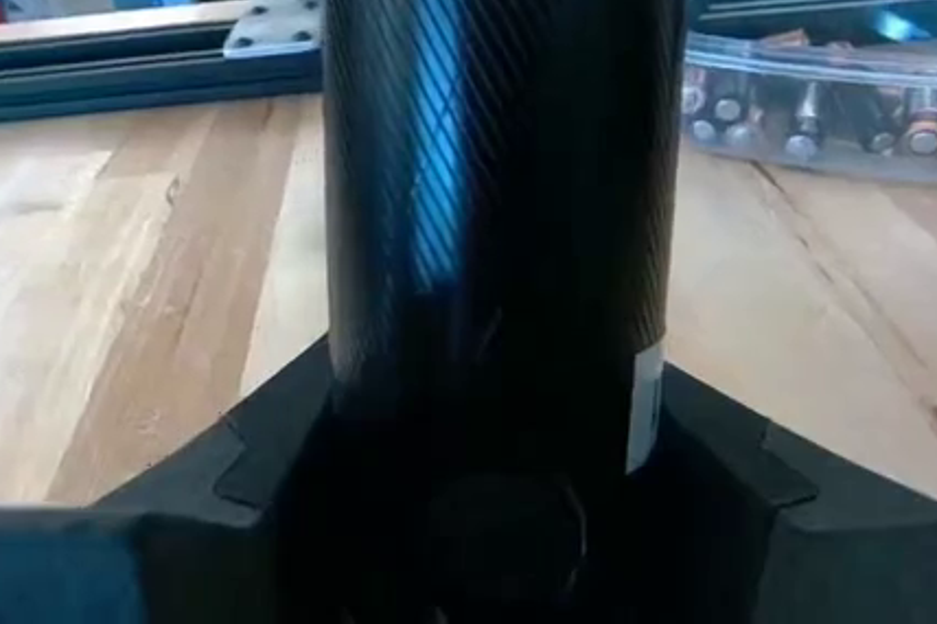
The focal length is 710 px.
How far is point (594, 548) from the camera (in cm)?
7.2
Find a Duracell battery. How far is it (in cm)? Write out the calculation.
Location: (924, 99)
Edge pixels: (926, 88), (926, 156)
Size in pixels = 156 - 88 = 68 px
True size ≈ 2.4 cm
Distance = focal length * true size / size in pixels = 710 * 2.4 / 68 = 25.1 cm
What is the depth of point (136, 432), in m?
0.193
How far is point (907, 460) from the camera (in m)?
0.162
